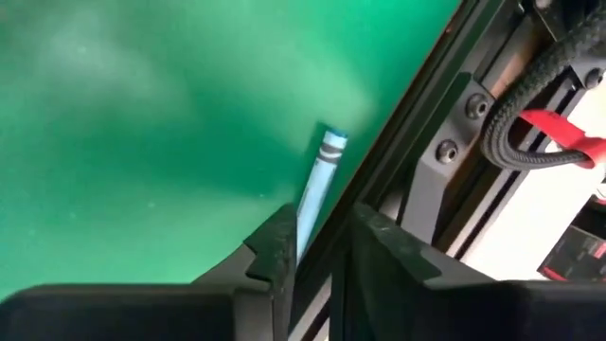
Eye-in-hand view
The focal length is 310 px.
Is the blue crayon still farther away than 0.05 m along the line the tool tip is pointing?
No.
